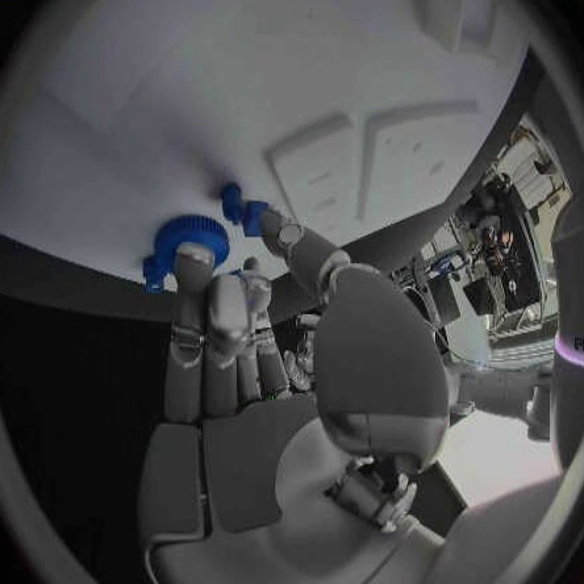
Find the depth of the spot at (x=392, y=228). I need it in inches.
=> Approximately 9.6 inches
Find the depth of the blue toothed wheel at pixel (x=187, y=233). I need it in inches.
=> Approximately 4.1 inches
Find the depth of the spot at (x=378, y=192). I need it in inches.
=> Approximately 5.7 inches
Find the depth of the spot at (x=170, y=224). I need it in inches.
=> Approximately 4.0 inches
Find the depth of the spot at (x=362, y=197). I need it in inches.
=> Approximately 5.9 inches
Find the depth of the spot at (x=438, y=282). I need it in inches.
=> Approximately 40.7 inches
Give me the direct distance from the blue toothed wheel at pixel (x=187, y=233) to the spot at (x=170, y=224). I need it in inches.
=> Approximately 0.6 inches
